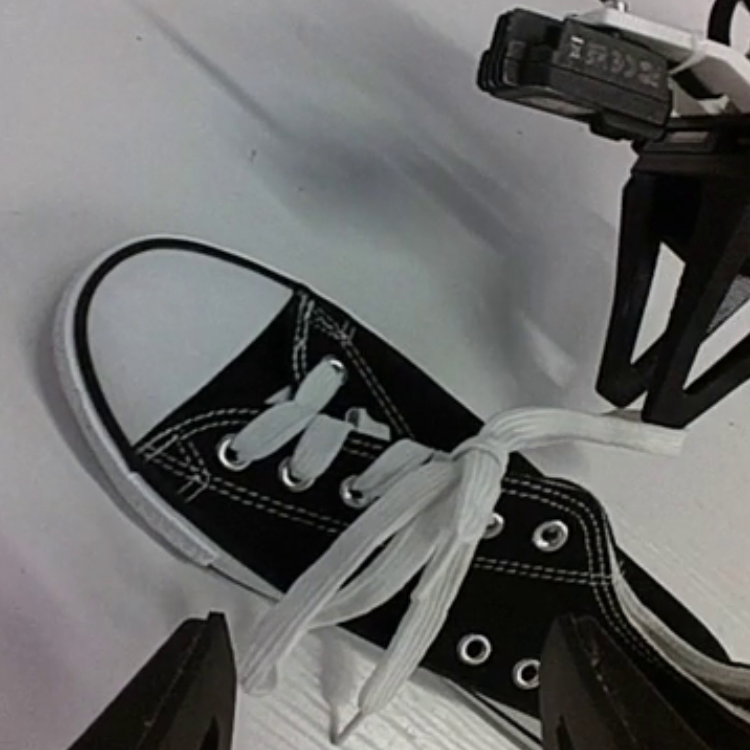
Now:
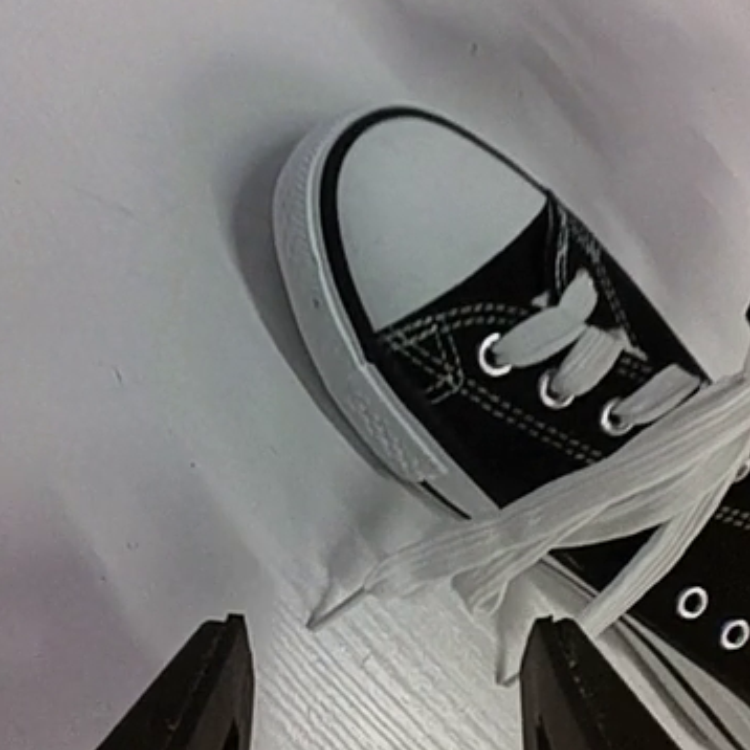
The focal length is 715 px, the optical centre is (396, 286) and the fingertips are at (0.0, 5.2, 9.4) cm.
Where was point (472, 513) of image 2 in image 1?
[259, 588]
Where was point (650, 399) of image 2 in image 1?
[381, 473]
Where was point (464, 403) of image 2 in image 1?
[215, 497]
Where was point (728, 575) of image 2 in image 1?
[510, 619]
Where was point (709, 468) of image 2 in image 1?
[421, 534]
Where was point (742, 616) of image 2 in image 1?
[533, 656]
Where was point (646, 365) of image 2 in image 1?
[380, 442]
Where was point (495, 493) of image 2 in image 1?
[263, 570]
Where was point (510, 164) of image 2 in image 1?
[259, 269]
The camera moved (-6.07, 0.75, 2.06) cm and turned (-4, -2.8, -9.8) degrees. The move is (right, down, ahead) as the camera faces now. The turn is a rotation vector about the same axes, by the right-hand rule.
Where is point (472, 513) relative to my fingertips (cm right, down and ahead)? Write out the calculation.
Same point in image 1: (259, 588)
Lens distortion: too large to triangulate
Depth ≈ 17.0 cm
Right of the camera ≈ 1.9 cm
Down from the camera ≈ 5.6 cm
From the fingertips = (right, down, depth) - fingertips = (1.9, 5.6, 17.0) - (0.0, 5.2, 9.4) = (1.9, 0.4, 7.6) cm
Between the fingers? no
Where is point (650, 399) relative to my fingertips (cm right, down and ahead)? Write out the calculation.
Same point in image 1: (381, 473)
Lens distortion: small
Corrected for the turn = (381, 473) rotated by (4, 2.8, 9.8) degrees = (389, 418)
Shift in x = 389 - 650 = -261 px
Pixels from centre = 389 - 396 = -7 px
Depth = (focal length * move right - pixels from centre * move ahead) / shift = (715 * (-6.07) - (-7) * 2.06) / (-261) = (-4340.05 - (-14.42)) / (-261) = -4325.63 / (-261) = 16.6 cm
Right of the camera ≈ 6.2 cm
Down from the camera ≈ 2.7 cm
From the fingertips = (right, down, depth) - fingertips = (6.2, 2.7, 16.6) - (0.0, 5.2, 9.4) = (6.2, -2.5, 7.2) cm
Between the fingers? no
